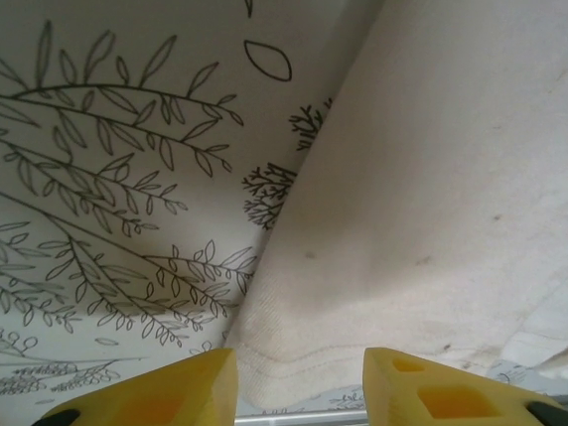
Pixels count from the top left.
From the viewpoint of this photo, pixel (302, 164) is three inches away.
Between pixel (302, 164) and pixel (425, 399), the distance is two inches.
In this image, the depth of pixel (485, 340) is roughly five inches.
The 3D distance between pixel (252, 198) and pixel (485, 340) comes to four inches.
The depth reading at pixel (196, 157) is three inches.
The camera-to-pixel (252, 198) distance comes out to three inches.
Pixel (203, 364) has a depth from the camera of three inches.
